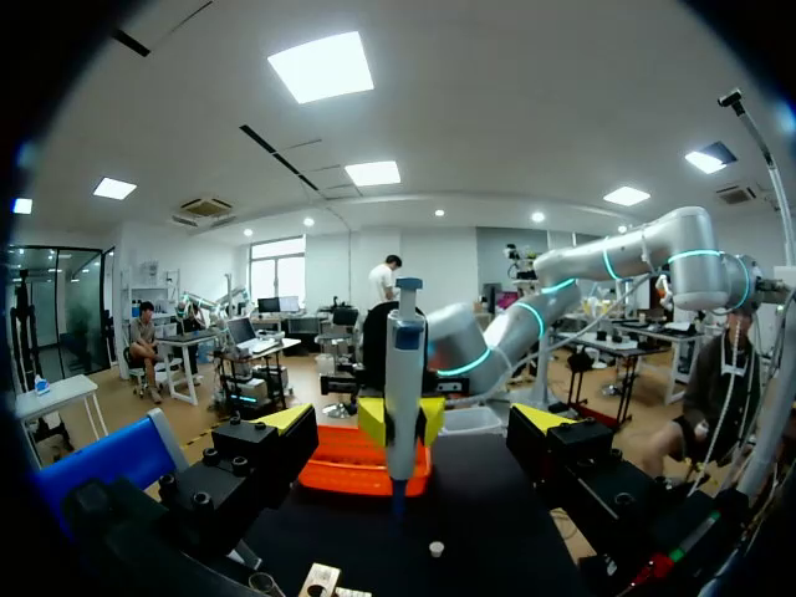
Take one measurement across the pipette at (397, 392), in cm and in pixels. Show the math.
Actual size: about 2.3 cm
Edges: (385, 392), (421, 393)
Size in the image = sqrt((421 - 385)^2 + (393 - 392)^2) = 36 px
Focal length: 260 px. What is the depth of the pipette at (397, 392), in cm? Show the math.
Depth = focal length * actual size / size in the image = 260 * 2.3 / 36 = 16.6 cm
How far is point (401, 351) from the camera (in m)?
0.16
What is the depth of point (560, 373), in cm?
328.8
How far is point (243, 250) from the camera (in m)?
5.41
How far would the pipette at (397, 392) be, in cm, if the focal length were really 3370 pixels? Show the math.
Depth = focal length * actual size / size in the image = 3370 * 2.3 / 36 = 215.3 cm
